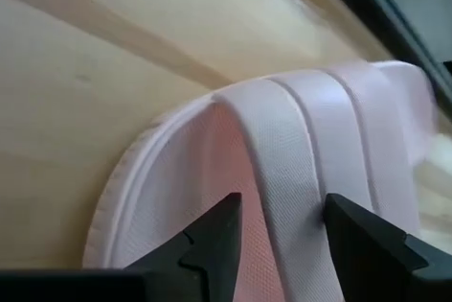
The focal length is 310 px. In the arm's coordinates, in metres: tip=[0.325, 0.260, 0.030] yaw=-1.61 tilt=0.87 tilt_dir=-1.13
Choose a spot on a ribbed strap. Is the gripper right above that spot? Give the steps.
Ribbed strap: at (299, 144)
Where the gripper would land: (290, 209)
Offset right in the image ≈ -0.005 m (as if seen from straight overhead; perspective puts the point's pixel right of the landing spot)
Offset up in the image ≈ 0.023 m
Image right, in the arm's axes = (cos(yaw), sin(yaw)) = (cos(-1.61), sin(-1.61)) = (-0.039, -0.999)
Image up, in the arm's axes = (-sin(yaw), cos(yaw)) = (0.999, -0.039)
Move = offset right × image right + offset up × image up = -0.005 × (-0.039, -0.999) + 0.023 × (0.999, -0.039) = (0.023, 0.004) m
Goal = tip + move = (0.325, 0.260) + (0.023, 0.004) = (0.348, 0.264) m
Distance to move = √(0.023² + 0.004²) = 0.023 m
Lined up (within 0.02 m)? 0.023 ≥ 0.02, so no
